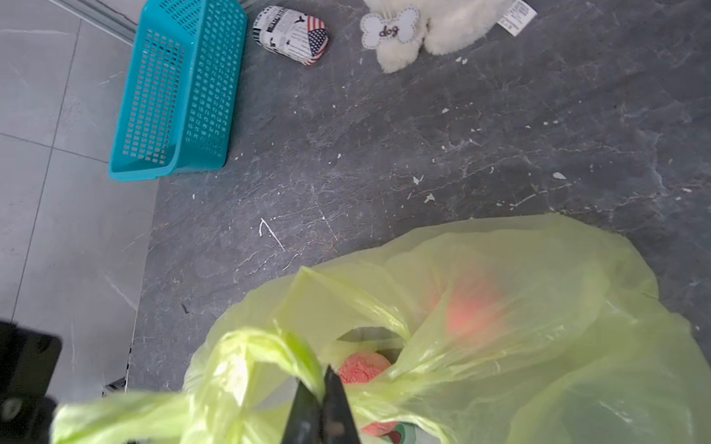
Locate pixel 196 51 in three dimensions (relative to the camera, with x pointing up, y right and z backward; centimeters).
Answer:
(23.9, -24.0, -45.9)

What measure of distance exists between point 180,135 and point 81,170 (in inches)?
13.98

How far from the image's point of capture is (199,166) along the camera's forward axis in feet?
1.652

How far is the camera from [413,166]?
1.202ft

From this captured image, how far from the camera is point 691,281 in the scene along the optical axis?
25.1cm

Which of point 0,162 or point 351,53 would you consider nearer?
point 351,53

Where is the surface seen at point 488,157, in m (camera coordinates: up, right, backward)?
(0.059, 0.127, -0.327)

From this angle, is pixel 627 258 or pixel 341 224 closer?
pixel 627 258

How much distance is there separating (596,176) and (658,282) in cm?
8.2

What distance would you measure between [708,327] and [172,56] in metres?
0.831

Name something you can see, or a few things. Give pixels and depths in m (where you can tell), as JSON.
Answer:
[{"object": "small patterned pouch", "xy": [290, 33], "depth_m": 0.449}, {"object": "pink-red peach", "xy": [365, 368]}]

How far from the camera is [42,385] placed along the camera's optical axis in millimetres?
147

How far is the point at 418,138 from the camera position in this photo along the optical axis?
0.367 meters

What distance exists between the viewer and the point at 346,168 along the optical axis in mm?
413

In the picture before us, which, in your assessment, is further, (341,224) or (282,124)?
(282,124)

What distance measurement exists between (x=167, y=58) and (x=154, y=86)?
6.4cm

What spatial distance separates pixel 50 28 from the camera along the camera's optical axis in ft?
1.862

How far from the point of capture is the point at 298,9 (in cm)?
50.4
